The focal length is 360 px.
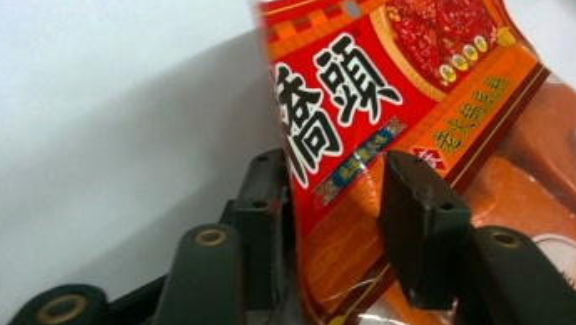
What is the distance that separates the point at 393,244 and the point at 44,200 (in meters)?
0.088

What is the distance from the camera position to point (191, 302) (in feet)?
0.176

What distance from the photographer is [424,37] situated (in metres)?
0.140

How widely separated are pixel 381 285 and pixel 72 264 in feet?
0.247

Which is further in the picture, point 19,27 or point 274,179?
point 19,27

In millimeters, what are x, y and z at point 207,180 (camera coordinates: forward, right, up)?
(108, -23, -5)

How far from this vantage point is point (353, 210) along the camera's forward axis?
0.096m

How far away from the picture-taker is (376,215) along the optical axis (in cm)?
9.7

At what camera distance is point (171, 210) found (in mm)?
101

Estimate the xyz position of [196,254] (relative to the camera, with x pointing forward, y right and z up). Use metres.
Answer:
(0.064, -0.016, -0.016)

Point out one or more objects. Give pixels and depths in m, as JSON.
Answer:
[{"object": "header", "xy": [366, 94], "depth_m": 0.113}]

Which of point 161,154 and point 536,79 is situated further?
point 536,79

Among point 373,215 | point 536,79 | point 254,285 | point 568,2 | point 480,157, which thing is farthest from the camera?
point 568,2

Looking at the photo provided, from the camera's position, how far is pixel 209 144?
114 millimetres

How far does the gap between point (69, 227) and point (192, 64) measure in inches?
2.53

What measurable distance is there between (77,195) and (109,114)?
0.026 meters

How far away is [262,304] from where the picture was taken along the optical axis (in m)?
0.076

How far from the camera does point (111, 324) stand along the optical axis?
0.060 metres
